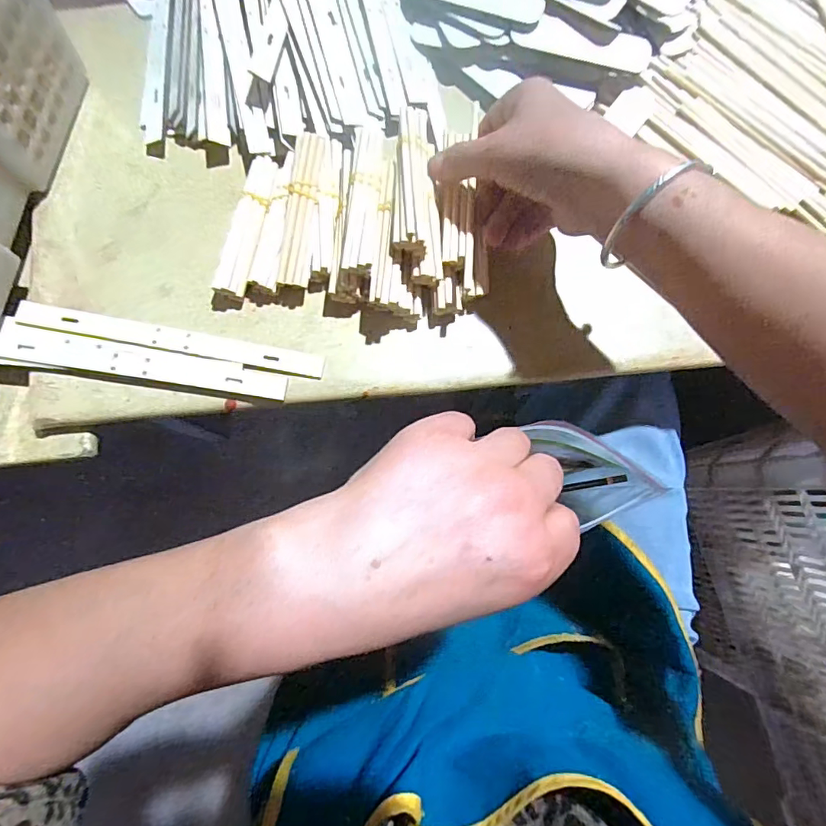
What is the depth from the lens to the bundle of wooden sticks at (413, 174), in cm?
32.1
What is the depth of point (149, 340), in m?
0.33
